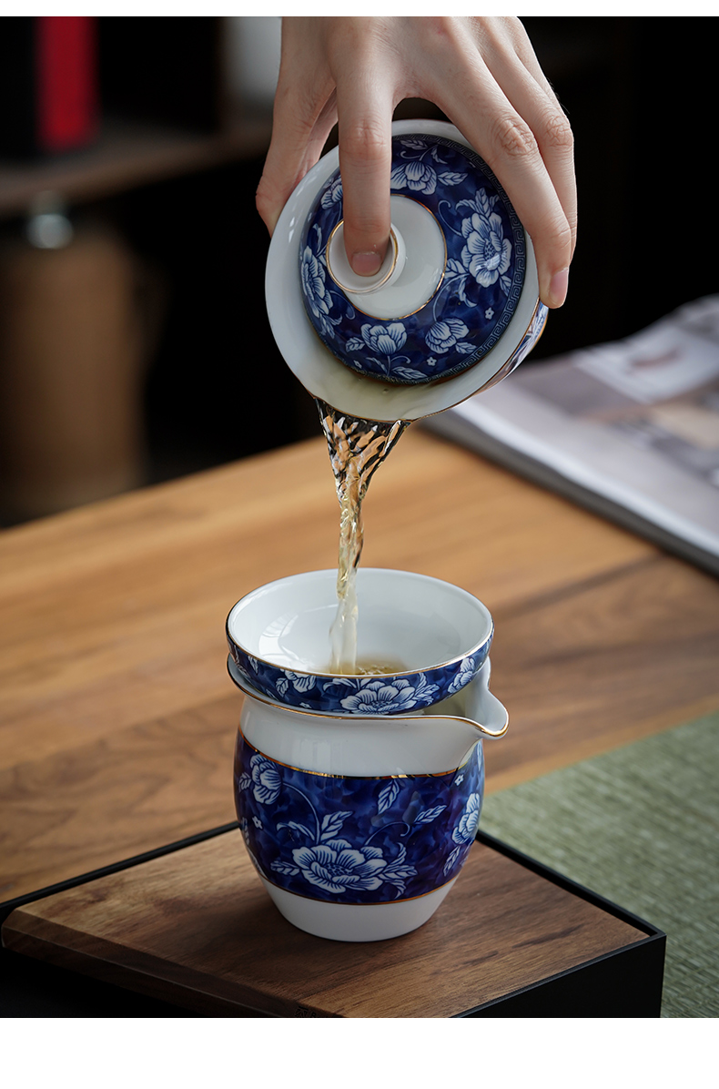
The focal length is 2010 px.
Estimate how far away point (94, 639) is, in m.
0.851
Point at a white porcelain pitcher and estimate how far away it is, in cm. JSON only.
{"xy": [362, 768], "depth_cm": 61.9}
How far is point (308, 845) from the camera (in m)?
0.627
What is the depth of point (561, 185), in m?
0.625
